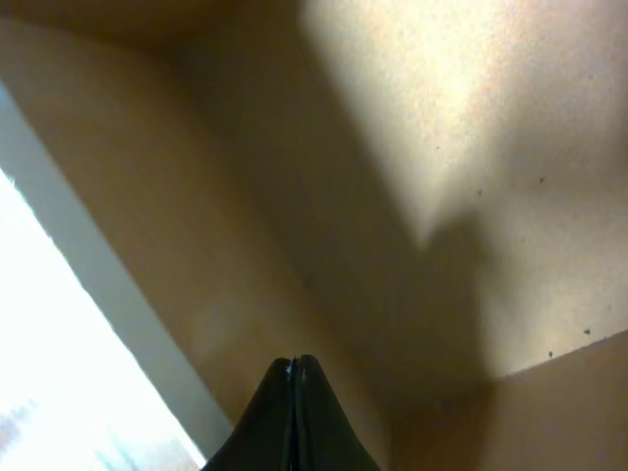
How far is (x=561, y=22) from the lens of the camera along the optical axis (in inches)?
5.56

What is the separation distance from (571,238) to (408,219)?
5.9cm

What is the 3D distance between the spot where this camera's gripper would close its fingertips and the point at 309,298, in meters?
0.082

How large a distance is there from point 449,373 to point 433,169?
0.281 ft

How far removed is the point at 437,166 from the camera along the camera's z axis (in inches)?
6.21

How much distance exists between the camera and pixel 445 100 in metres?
0.151

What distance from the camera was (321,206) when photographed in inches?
6.53

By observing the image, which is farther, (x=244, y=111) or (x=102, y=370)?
(x=102, y=370)

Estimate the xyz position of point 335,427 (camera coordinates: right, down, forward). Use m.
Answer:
(0.003, 0.030, 0.066)

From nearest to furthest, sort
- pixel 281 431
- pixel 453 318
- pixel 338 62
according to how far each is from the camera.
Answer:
pixel 281 431, pixel 338 62, pixel 453 318

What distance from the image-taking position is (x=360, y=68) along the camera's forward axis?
0.496 feet

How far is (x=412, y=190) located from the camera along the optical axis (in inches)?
6.34

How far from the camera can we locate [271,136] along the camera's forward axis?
16.0 cm

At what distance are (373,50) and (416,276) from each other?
86 mm

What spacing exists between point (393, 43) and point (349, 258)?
80mm

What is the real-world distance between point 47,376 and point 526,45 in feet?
0.834

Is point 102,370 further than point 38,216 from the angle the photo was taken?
Yes

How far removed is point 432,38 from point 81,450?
25.6cm

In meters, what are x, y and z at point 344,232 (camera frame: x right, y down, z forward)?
(0.012, -0.001, 0.168)

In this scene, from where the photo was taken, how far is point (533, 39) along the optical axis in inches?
5.65

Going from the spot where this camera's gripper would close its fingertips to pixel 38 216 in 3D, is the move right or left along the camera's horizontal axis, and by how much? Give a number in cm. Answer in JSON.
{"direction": "left", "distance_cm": 4.6}

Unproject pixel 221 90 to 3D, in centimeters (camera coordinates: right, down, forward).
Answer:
(-3.5, -5.4, 15.7)

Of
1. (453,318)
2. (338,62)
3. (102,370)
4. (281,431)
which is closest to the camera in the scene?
(281,431)

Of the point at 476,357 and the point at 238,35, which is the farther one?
the point at 476,357

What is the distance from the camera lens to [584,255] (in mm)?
162

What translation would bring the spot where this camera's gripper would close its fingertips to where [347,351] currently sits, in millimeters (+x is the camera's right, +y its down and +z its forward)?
(19, 15, 87)

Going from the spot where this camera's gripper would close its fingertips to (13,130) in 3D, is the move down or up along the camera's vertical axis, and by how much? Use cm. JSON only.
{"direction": "up", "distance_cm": 5.4}
